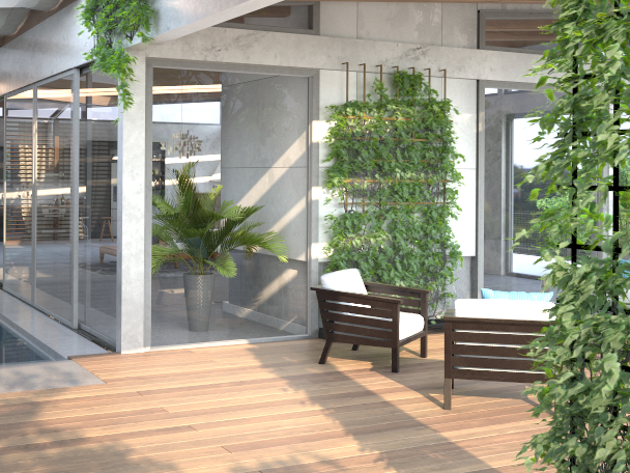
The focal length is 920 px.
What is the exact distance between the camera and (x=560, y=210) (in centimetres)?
365

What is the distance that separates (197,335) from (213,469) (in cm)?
358

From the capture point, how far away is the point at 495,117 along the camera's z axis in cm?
1021

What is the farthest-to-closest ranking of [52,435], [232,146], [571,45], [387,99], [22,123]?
[22,123] > [387,99] > [232,146] > [52,435] > [571,45]

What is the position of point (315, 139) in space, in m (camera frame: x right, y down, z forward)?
(0.00, -0.95, 9.03)

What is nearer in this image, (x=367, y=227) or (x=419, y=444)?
(x=419, y=444)

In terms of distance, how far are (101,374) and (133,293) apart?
107 centimetres

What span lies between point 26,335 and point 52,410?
11.3ft

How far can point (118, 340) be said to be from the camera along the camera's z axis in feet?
26.9

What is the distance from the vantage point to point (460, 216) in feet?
32.8

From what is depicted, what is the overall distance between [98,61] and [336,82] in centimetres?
250

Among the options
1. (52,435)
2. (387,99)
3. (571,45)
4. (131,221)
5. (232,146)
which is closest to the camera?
(571,45)

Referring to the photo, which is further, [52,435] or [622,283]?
[52,435]

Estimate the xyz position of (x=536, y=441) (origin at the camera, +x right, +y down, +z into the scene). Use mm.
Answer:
(849, 786, 3686)

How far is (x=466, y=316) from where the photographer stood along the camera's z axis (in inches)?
251

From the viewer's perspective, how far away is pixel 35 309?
10877 millimetres

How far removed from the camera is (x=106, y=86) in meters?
8.73

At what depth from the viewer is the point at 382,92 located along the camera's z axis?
30.1ft

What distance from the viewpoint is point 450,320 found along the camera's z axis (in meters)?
6.34

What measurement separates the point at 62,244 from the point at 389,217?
356 centimetres

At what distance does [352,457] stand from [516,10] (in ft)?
21.3

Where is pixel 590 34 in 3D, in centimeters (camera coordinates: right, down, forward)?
(101, -75, 344)

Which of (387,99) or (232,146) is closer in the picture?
(232,146)
